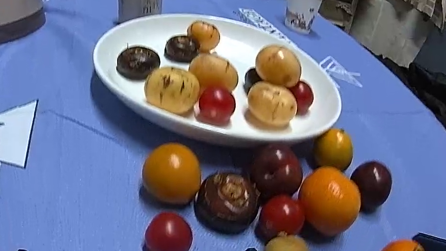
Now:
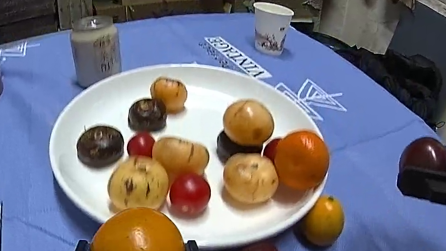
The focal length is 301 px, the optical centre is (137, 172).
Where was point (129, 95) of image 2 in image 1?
[167, 32]
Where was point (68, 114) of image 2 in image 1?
[112, 35]
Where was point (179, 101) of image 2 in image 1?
[212, 43]
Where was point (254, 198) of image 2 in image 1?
[274, 118]
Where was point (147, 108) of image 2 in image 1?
[183, 42]
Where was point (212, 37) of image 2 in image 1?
[246, 9]
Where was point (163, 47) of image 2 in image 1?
[200, 8]
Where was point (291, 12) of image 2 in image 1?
out of view
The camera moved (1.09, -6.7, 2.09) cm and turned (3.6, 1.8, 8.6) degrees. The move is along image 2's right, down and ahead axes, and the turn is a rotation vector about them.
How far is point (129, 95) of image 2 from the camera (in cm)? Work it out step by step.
Same point in image 1: (167, 32)
Lens distortion: too large to triangulate
Estimated depth ≈ 34.8 cm
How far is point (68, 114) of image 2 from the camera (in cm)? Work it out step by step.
Same point in image 1: (112, 35)
Lens distortion: too large to triangulate
Estimated depth ≈ 29.6 cm
